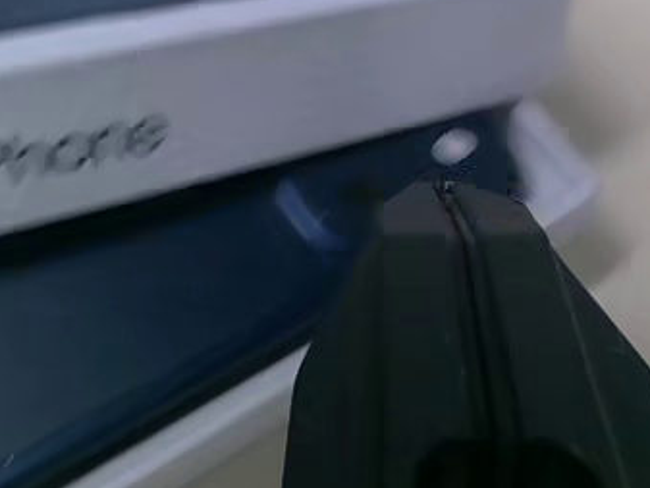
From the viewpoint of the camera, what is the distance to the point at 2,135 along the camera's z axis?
105 mm

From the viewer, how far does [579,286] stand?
7.1cm

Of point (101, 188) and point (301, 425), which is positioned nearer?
point (301, 425)

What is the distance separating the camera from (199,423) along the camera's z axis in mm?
113

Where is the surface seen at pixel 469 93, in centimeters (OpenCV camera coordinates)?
(2.6, -2.7, 13.3)

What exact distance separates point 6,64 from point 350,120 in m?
0.053

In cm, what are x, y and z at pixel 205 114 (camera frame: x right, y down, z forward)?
(-1.8, -2.0, 11.6)

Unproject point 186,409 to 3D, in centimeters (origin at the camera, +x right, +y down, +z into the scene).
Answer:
(-1.9, 2.3, 11.1)

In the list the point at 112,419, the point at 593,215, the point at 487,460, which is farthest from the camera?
the point at 593,215

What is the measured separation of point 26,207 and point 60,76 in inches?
0.75

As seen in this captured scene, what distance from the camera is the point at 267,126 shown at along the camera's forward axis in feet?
0.396

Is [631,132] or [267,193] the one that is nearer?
[267,193]

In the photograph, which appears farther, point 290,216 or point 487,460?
point 290,216

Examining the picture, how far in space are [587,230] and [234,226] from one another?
0.074m

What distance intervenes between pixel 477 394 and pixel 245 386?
0.186 ft

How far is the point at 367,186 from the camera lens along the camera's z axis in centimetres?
12.7

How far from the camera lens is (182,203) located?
0.121 meters

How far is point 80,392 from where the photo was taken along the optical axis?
10.5cm

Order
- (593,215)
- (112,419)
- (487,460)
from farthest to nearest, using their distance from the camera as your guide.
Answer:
(593,215), (112,419), (487,460)

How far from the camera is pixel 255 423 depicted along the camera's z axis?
116 mm

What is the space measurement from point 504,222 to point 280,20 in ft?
0.178

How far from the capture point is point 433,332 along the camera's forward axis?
0.065 meters

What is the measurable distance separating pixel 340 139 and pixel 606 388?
75 millimetres
